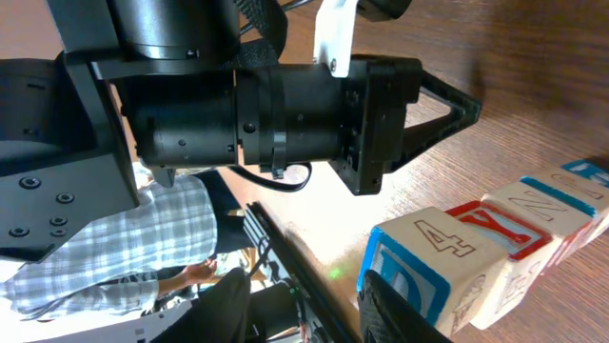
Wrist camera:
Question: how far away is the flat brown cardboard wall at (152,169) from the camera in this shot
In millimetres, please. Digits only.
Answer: not in the image

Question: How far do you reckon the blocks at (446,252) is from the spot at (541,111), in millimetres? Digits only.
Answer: 144

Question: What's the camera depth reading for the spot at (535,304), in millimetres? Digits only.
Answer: 199

